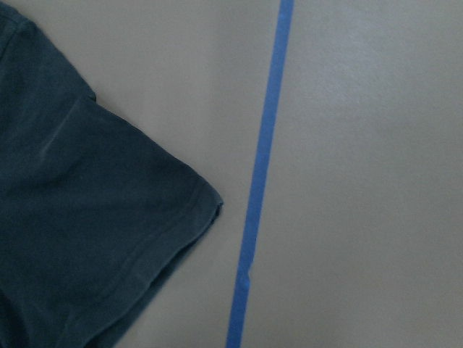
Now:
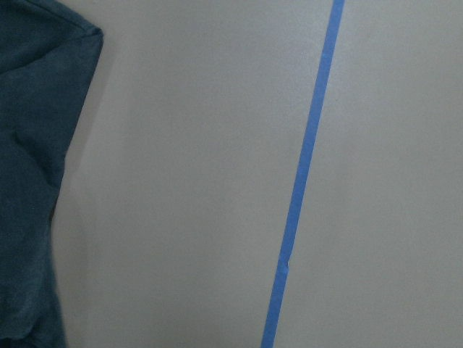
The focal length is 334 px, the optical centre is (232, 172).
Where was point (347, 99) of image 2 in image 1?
[315, 66]
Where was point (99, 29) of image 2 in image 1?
[33, 22]
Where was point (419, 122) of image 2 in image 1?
[411, 84]
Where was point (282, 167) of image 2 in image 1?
[238, 155]
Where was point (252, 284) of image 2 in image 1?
[207, 300]
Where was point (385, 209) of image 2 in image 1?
[372, 198]
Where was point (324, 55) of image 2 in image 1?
[283, 17]
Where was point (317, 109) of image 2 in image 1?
[278, 82]
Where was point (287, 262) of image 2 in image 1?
[248, 271]
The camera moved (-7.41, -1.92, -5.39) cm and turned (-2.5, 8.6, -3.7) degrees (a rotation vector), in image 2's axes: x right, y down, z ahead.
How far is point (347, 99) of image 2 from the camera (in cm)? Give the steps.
Match in image 1: (315, 66)
Lens distortion: small
Without the rotation = (315, 66) rotated by (2.5, -8.6, 3.7) degrees = (271, 57)
Parallax in x = 271 − 347 = -76 px
Pixels from centre = 271 − 232 = 39 px
Depth = (focal length × move right − pixels from centre × move ahead) / parallax = (334 × (-7.41) − 39 × (-5.39)) / (-76) = (-2474.94 − (-210.21)) / (-76) = -2264.73 / (-76) = 29.8 cm
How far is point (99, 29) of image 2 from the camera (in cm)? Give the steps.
Match in image 1: (33, 22)
Lens distortion: small
Without the rotation = (33, 22) rotated by (2.5, -8.6, 3.7) degrees = (-36, -30)
Parallax in x = -36 − 99 = -135 px
Pixels from centre = -36 − 232 = -268 px
Depth = (focal length × move right − pixels from centre × move ahead) / parallax = (334 × (-7.41) − (-268) × (-5.39)) / (-135) = (-2474.94 − 1444.52) / (-135) = -3919.46 / (-135) = 29.0 cm
